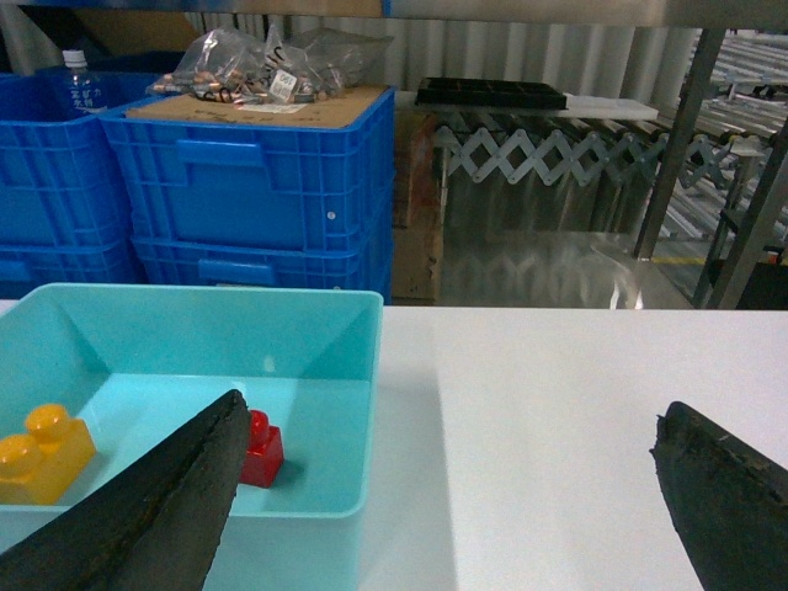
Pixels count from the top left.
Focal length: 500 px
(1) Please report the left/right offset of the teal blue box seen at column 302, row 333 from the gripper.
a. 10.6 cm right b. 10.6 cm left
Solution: b
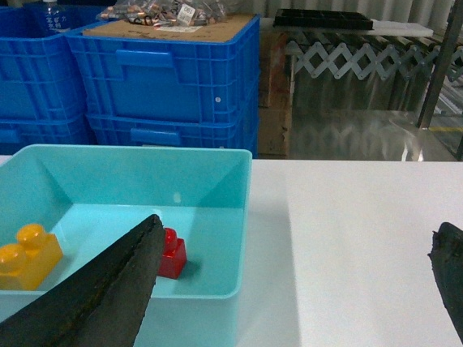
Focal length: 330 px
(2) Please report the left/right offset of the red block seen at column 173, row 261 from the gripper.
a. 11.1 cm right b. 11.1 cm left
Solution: b
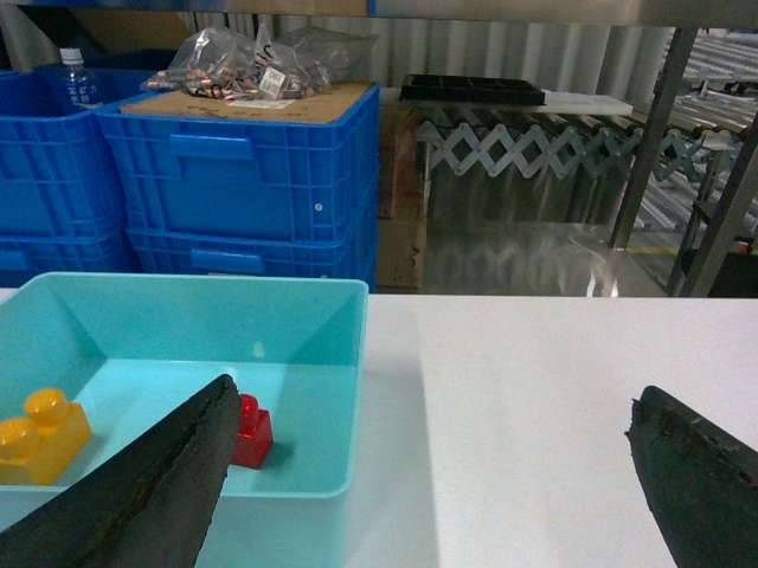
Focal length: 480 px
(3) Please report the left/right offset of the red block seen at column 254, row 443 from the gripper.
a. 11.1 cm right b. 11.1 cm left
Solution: b
